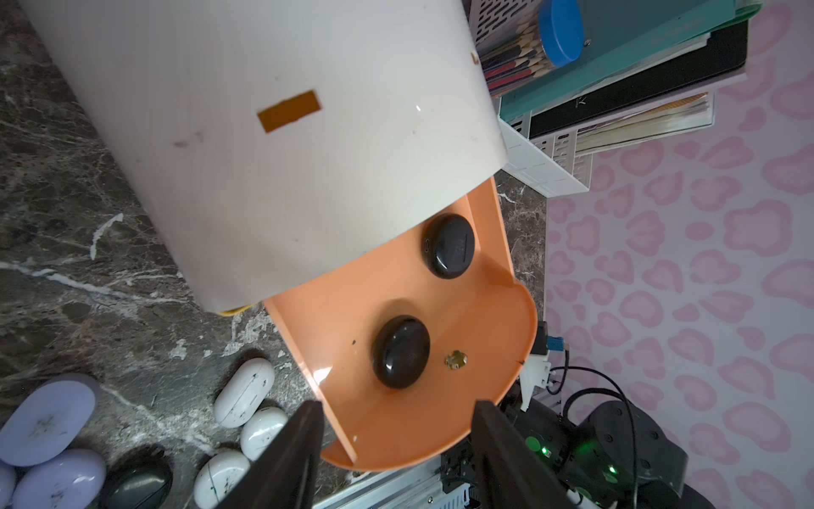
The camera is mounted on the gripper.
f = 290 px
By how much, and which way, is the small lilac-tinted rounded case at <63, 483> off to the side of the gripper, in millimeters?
Left 261 millimeters
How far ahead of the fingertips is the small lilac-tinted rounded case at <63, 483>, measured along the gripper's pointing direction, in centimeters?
6.0 centimeters
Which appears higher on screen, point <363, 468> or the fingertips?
The fingertips
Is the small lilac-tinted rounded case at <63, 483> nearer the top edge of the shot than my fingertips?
No
